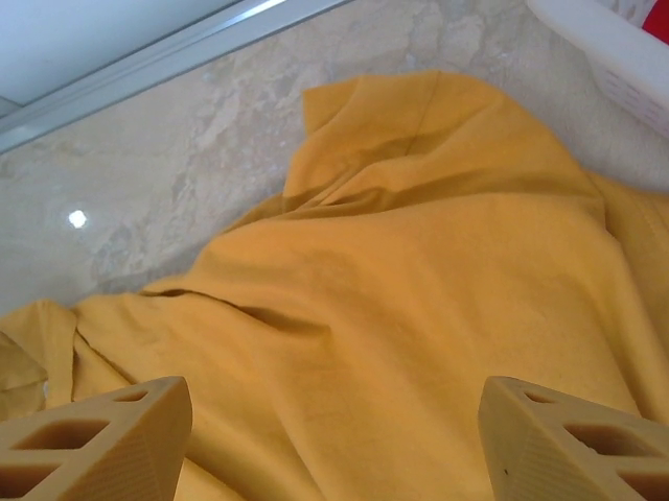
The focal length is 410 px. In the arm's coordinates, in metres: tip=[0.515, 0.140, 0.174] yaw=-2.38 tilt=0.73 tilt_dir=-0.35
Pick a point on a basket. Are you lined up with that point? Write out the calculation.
Basket: at (628, 60)
Going straight down, the gripper lands at: (432, 351)
Error right in the picture ≈ 0.077 m
Error up in the picture ≈ 0.095 m
Picture right, in the arm's axes = (cos(yaw), sin(yaw)) = (cos(-2.38), sin(-2.38)) = (-0.724, -0.690)
Picture up, in the arm's axes = (-sin(yaw), cos(yaw)) = (0.690, -0.724)
Move = error right × picture right + error up × picture up = 0.077 × (-0.724, -0.690) + 0.095 × (0.690, -0.724) = (0.010, -0.122) m
New position = tip + move = (0.515, 0.140) + (0.010, -0.122) = (0.525, 0.018) m
Length of the move = √(0.010² + (-0.122)²) = 0.122 m
Lined up (within 0.02 m)? 0.122 ≥ 0.02, so no
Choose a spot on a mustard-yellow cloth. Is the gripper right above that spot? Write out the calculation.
Mustard-yellow cloth: at (437, 251)
Going straight down, the gripper lands at: (432, 351)
Error right in the picture ≈ 0.007 m
Error up in the picture ≈ 0.053 m
Picture right, in the arm's axes = (cos(yaw), sin(yaw)) = (cos(-2.38), sin(-2.38)) = (-0.724, -0.690)
Picture up, in the arm's axes = (-sin(yaw), cos(yaw)) = (0.690, -0.724)
Move = error right × picture right + error up × picture up = 0.007 × (-0.724, -0.690) + 0.053 × (0.690, -0.724) = (0.032, -0.043) m
New position = tip + move = (0.515, 0.140) + (0.032, -0.043) = (0.547, 0.097) m
Length of the move = √(0.032² + (-0.043)²) = 0.054 m
Lined up (within 0.02 m)? 0.054 ≥ 0.02, so no
